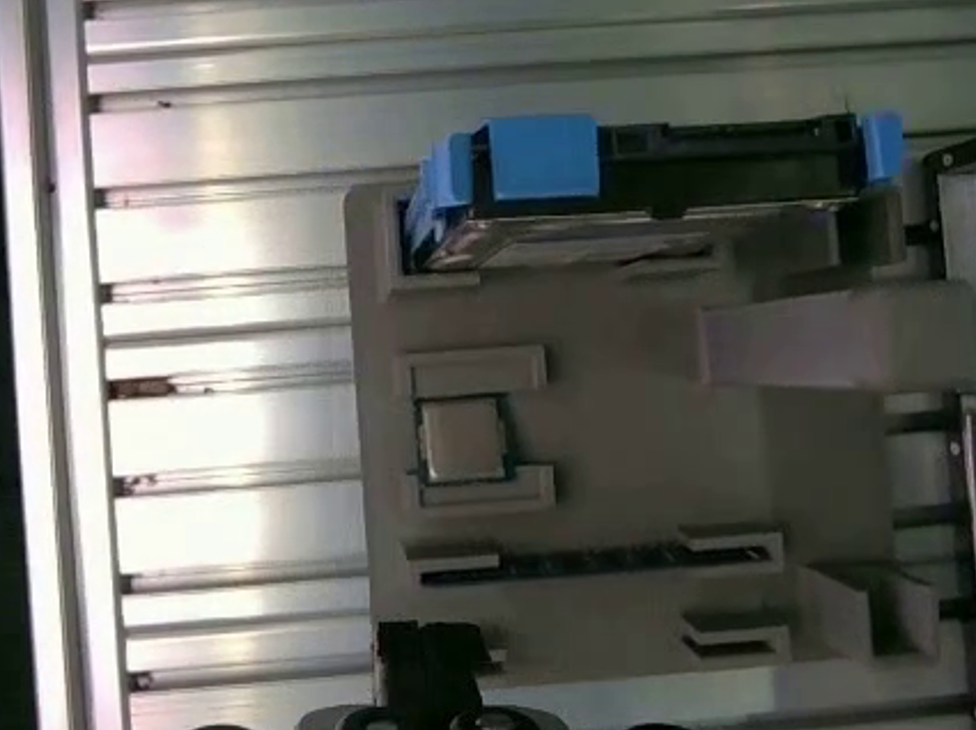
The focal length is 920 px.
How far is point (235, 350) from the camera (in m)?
0.38
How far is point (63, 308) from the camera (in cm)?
38.2
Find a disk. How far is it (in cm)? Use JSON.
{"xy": [648, 180], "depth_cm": 22.6}
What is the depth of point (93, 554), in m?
0.37
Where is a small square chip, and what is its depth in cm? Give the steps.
Pixel: (458, 435)
Edges: (421, 441), (504, 441)
Size in pixels = 504 − 421 = 83 px
Real size ≈ 3.3 cm
Distance = focal length × real size / size in pixels = 920 × 3.3 / 83 = 36.6 cm
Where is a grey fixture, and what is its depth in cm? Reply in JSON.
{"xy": [623, 441], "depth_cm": 37.1}
